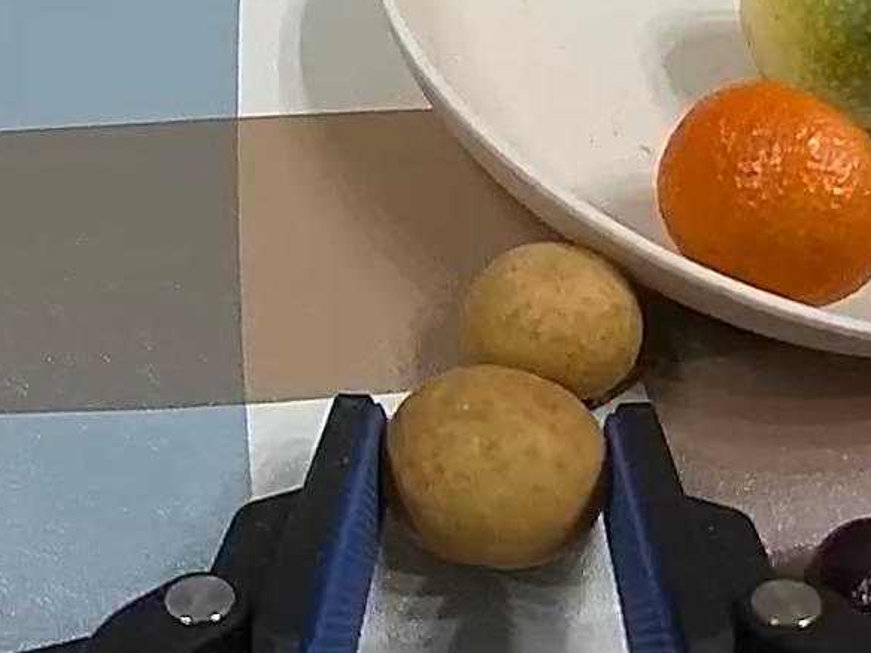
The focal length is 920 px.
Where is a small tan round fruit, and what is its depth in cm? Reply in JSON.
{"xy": [497, 455], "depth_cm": 11.5}
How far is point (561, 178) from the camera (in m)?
0.197
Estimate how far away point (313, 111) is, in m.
0.208
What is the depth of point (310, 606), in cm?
7.7
